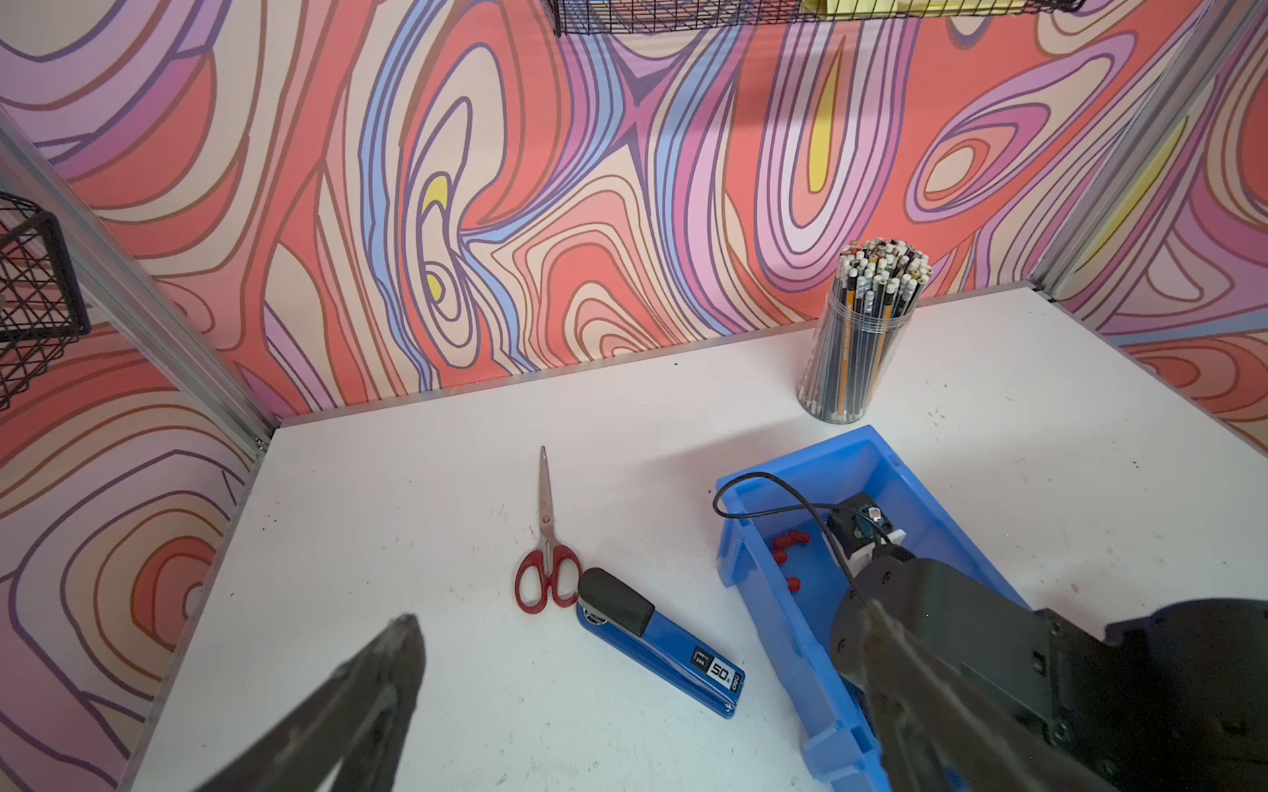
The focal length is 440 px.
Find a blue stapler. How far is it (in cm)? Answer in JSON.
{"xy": [618, 614], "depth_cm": 34.7}
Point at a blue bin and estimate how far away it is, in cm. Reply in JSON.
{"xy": [852, 463], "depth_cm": 39.8}
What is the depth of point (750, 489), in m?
0.371
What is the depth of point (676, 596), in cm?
41.2
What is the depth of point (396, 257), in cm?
49.3
